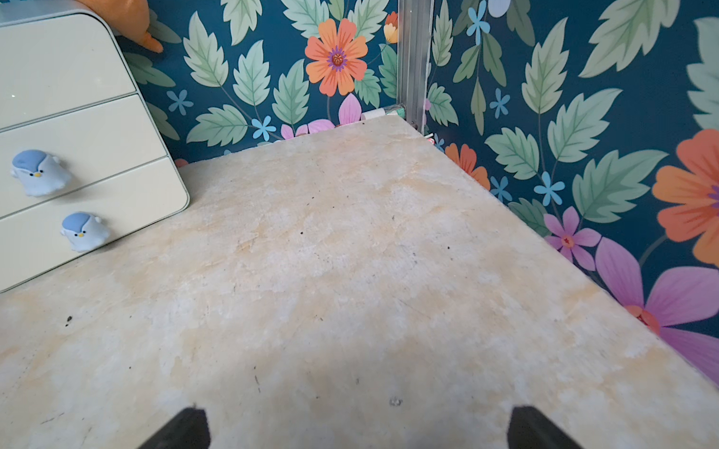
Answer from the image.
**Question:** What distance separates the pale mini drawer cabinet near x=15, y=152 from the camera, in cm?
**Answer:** 23.4 centimeters

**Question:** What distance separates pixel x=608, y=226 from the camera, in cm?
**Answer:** 28.6 centimeters

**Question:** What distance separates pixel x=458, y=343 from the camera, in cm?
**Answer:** 21.6 centimeters

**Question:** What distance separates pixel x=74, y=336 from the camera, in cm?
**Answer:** 22.5 centimeters

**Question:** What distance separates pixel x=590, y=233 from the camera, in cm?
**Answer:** 30.1 centimeters

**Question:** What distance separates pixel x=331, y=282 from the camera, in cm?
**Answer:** 25.9 centimeters

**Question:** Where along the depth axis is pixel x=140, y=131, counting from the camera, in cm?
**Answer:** 28.4 centimeters

